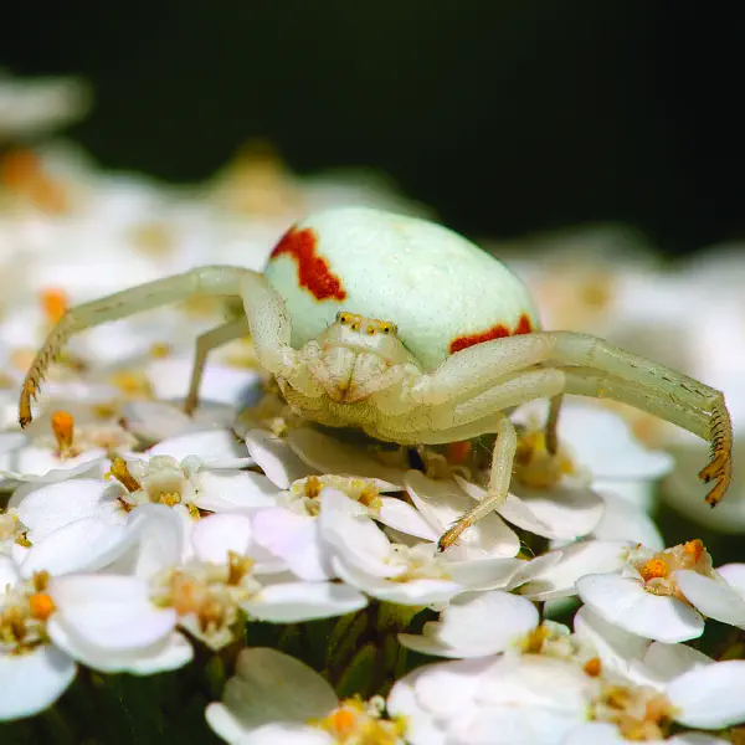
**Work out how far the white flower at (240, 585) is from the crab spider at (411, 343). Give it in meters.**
0.011 metres

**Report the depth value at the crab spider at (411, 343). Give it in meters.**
0.055 metres

